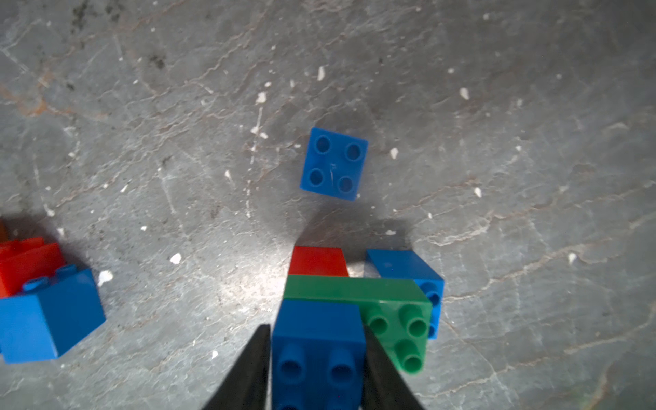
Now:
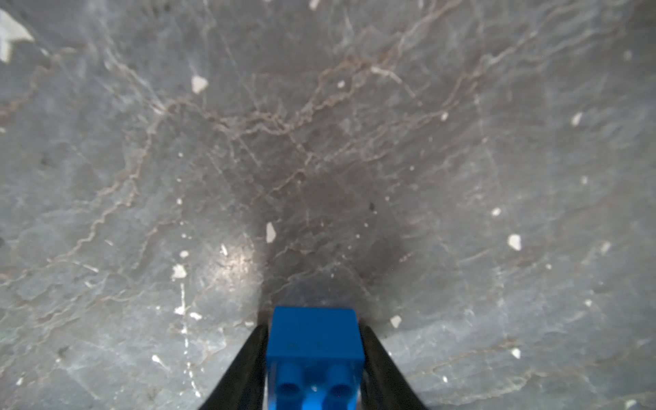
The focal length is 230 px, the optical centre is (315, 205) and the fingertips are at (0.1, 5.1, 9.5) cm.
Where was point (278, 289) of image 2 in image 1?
[320, 117]
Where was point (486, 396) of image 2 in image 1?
[461, 237]
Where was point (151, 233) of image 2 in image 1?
[252, 67]
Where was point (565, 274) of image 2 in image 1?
[499, 122]
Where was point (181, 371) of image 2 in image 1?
[242, 189]
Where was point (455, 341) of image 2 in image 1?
[435, 176]
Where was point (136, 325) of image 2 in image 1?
[223, 140]
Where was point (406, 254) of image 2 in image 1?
[400, 96]
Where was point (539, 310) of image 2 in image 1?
[487, 151]
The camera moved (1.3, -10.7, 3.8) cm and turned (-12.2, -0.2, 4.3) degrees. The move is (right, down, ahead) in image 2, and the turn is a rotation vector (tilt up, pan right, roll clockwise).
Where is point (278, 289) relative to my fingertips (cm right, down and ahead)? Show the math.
Match in image 1: (320, 117)
Lens distortion: small
Corrected for the turn = (320, 117) rotated by (12.2, 0.2, -4.3) degrees = (312, 55)
Disparity in y = 55 - 289 = -234 px
Pixels from centre = 55 - 205 = -150 px
Depth = (focal length * move down - pixels from centre * move ahead) / disparity = (230 * (-10.7) - (-150) * 3.8) / (-234) = (-2461 - (-570)) / (-234) = -1891 / (-234) = 8.1 cm
Right of the camera ≈ -1.3 cm
Down from the camera ≈ 2.8 cm
Offset = (right, down, depth) - fingertips = (-1.3, 2.8, 8.1) - (0.1, 5.1, 9.5) = (-1.4, -2.3, -1.4) cm
Would the fingertips close on that exact spot? no
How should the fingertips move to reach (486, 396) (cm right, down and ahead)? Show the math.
Match in image 1: (461, 237)
Lens distortion: small
Corrected for the turn = (461, 237) rotated by (12.2, 0.2, -4.3) degrees = (462, 177)
Disparity in y = 177 - 396 = -219 px
Pixels from centre = 177 - 205 = -28 px
Depth = (focal length * move down - pixels from centre * move ahead) / disparity = (230 * (-10.7) - (-28) * 3.8) / (-219) = (-2461 - (-106.4)) / (-219) = -2354.6 / (-219) = 10.8 cm
Right of the camera ≈ 8.1 cm
Down from the camera ≈ 8.4 cm
Offset = (right, down, depth) - fingertips = (8.1, 8.4, 10.8) - (0.1, 5.1, 9.5) = (8.0, 3.3, 1.3) cm
Would the fingertips close on that exact spot? no
